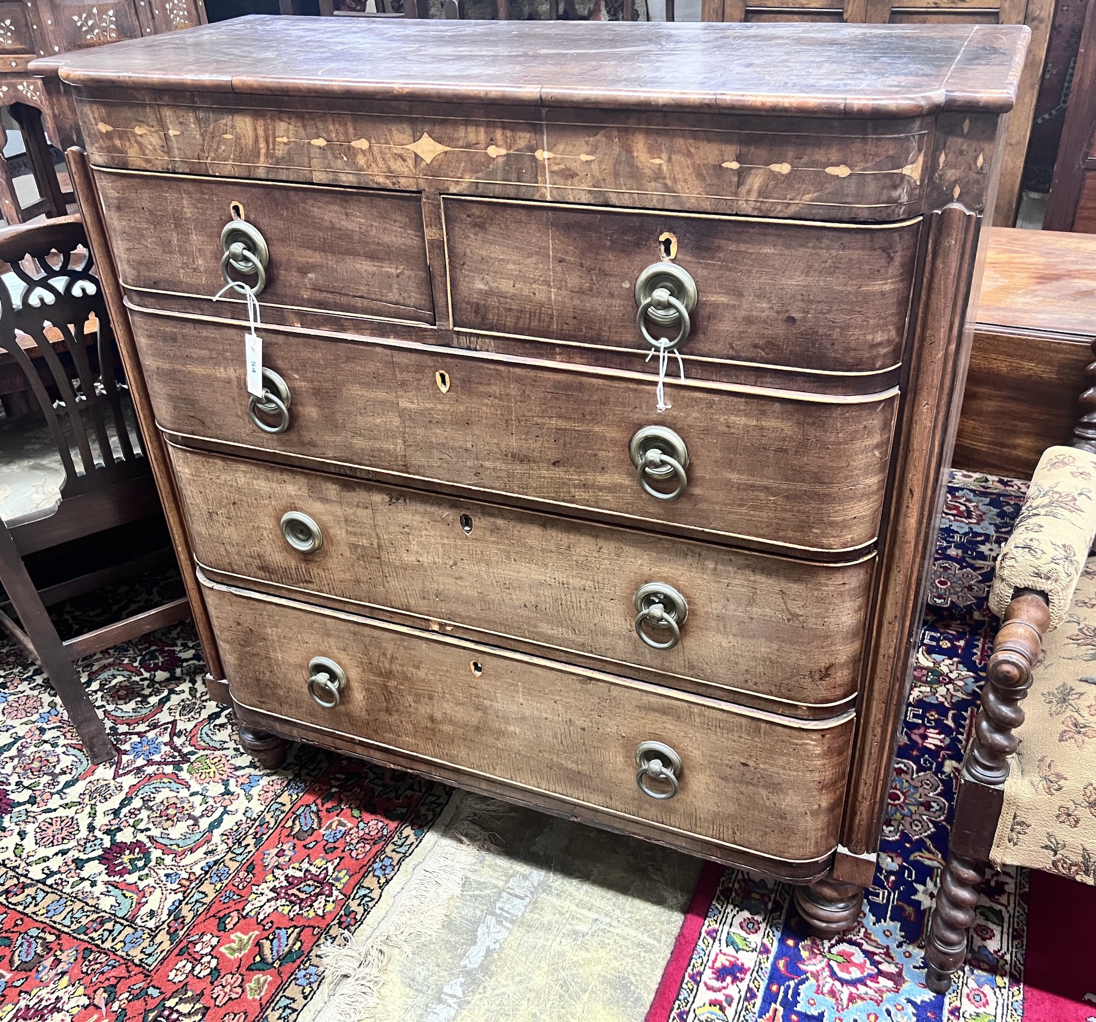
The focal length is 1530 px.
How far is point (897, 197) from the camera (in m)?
1.754
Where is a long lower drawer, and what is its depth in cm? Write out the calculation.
Position in the image: (541, 431)
Edge pixels: (147, 370), (881, 486)
Apparent size = √((881 − 147)² + (486 − 370)²) = 743 px
Real size ≈ 98.9 cm
Depth = focal length × real size / apparent size = 1530 × 98.9 / 743 = 203.7 cm
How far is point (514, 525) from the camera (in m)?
2.142
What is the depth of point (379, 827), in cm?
259.5
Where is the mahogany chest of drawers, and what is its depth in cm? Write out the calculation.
Position in the image: (560, 394)
Edge pixels: (69, 56), (905, 647)
Apparent size = √((905 − 69)² + (647 − 56)²) = 1024 px
Real size ≈ 136.4 cm
Depth = focal length × real size / apparent size = 1530 × 136.4 / 1024 = 203.8 cm
